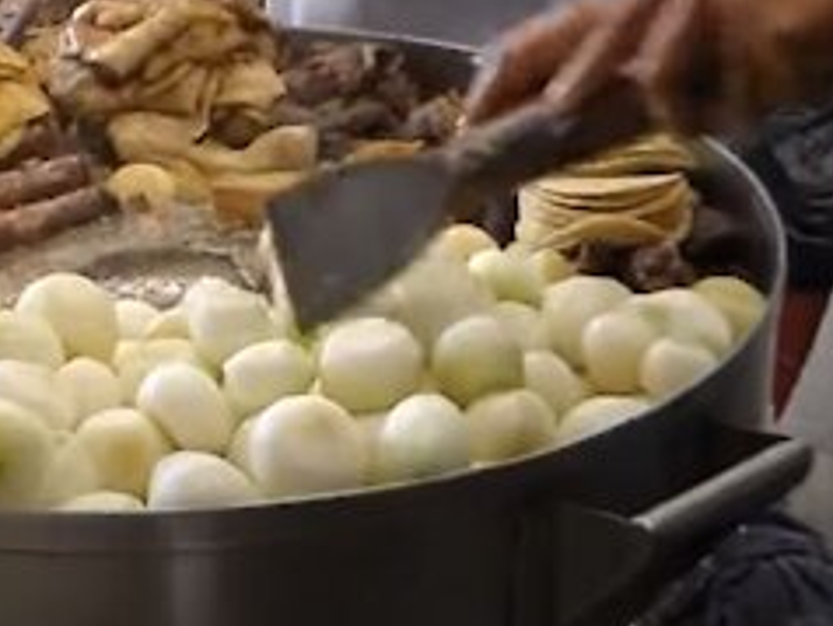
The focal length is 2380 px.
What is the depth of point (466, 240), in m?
1.000
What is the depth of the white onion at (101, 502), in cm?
81.2
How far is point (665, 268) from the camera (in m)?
1.008
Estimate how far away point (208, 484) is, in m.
0.806
